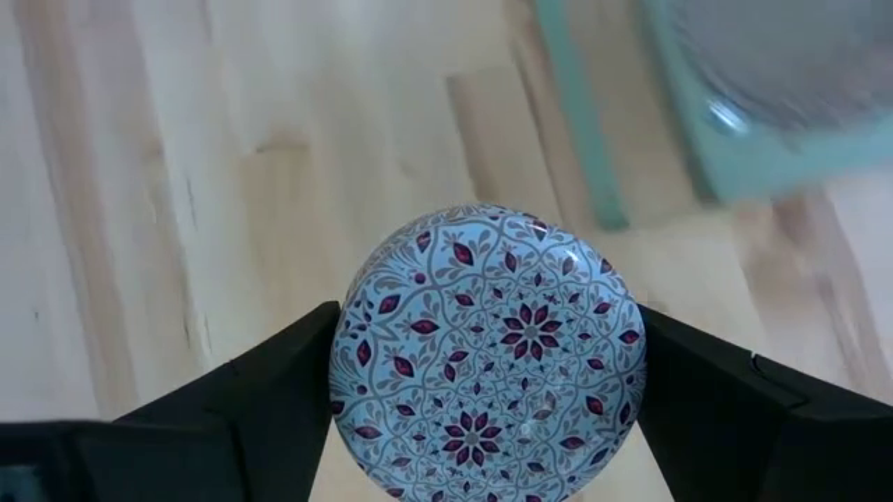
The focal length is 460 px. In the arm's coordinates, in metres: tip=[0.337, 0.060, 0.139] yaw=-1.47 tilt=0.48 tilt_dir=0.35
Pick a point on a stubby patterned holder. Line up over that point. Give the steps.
Stubby patterned holder: pixel (489, 367)
Spot straight below the gripper: (489, 326)
Error right in the image ≈ 0.000 m
Error up in the image ≈ -0.006 m
Image right, in the arm's axes = (cos(yaw), sin(yaw)) = (cos(-1.47), sin(-1.47)) = (0.101, -0.995)
Image up, in the arm's axes = (-sin(yaw), cos(yaw)) = (0.995, 0.101)
Move = error right × image right + error up × image up = 0.000 × (0.101, -0.995) + (-0.006) × (0.995, 0.101) = (-0.006, -0.001) m
New position = tip + move = (0.337, 0.060) + (-0.006, -0.001) = (0.331, 0.059) m
Distance to move = √((-0.006)² + (-0.001)²) = 0.006 m
Lined up already (within 0.02 m)? 0.006 < 0.02, so yes
